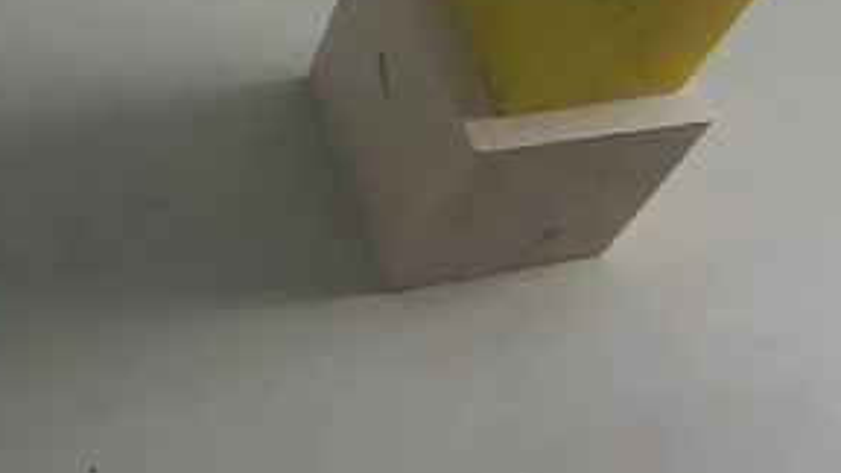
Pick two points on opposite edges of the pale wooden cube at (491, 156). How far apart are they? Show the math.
Actual size ~ 10.8 cm
Edges: (321, 46), (615, 237)
Size in pixels = sqrt((615 - 321)**2 + (237 - 46)**2) = 351 px
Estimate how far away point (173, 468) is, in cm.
37.8
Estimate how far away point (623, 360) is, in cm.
45.4
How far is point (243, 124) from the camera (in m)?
0.440
